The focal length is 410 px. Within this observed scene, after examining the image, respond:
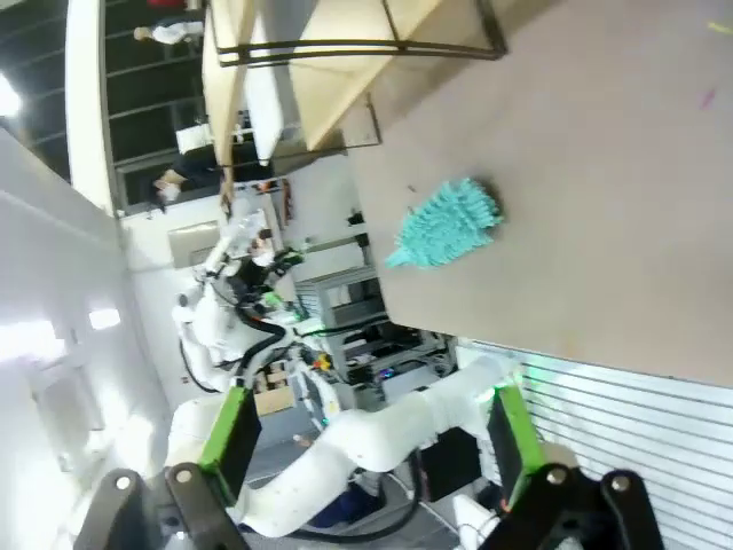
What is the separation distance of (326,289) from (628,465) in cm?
164.2

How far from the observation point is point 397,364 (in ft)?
7.767

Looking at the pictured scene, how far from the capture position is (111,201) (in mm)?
3785

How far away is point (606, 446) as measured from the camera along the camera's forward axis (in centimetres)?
63.4

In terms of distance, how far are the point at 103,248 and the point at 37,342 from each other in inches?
75.71

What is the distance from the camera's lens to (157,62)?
371.9 cm

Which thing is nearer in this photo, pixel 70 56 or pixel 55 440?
pixel 55 440

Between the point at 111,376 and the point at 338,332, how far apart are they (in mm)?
2381

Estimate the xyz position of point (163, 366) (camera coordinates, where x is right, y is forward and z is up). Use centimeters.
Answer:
(-237.4, 434.7, -96.6)

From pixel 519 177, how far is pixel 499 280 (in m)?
0.170

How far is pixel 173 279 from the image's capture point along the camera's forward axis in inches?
168.57

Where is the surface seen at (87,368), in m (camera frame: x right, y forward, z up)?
(-2.169, 2.646, -0.662)

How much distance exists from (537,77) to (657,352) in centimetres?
35.4

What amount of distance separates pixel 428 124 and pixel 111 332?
3700 mm

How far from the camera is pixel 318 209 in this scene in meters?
3.963

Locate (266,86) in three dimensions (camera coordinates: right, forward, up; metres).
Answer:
(-0.477, 1.763, 0.928)

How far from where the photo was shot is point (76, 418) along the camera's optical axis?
2208 millimetres

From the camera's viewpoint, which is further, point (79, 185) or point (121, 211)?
point (121, 211)

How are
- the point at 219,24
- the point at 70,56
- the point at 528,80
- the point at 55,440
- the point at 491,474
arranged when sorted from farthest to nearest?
the point at 70,56, the point at 55,440, the point at 491,474, the point at 528,80, the point at 219,24

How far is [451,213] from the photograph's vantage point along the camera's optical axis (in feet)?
2.034

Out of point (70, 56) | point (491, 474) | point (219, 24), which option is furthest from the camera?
point (70, 56)

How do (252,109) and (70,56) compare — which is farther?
(70,56)

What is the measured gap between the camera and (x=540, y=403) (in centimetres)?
79.3
